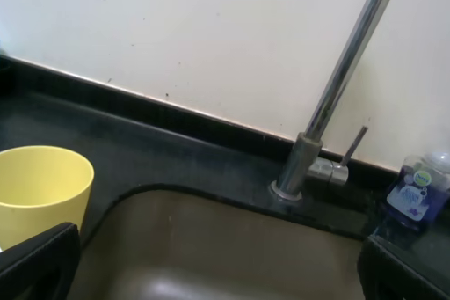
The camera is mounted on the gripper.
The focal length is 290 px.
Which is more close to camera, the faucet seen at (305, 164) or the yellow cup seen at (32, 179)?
yellow cup

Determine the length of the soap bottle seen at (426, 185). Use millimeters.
132

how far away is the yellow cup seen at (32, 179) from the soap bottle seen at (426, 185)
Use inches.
21.4

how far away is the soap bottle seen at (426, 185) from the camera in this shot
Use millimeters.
462

